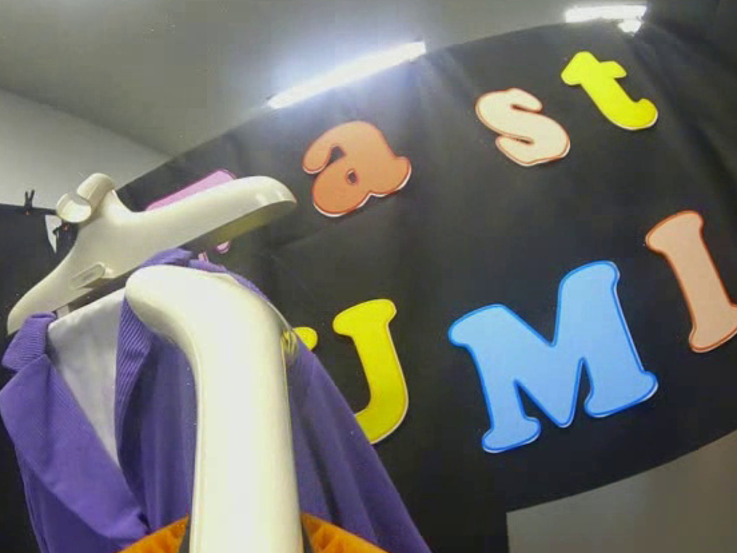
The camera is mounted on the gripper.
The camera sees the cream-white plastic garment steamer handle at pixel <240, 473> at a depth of one hundred eight millimetres.
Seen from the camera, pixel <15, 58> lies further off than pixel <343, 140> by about five hundred forty-five millimetres.
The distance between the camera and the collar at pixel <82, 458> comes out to two hundred seventy-four millimetres.
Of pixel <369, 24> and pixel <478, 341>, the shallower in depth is pixel <478, 341>.
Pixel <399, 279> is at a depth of eight hundred eighty-nine millimetres.
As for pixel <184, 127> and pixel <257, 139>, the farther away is pixel <184, 127>.
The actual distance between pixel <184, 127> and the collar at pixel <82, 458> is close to three thousand ninety-seven millimetres.
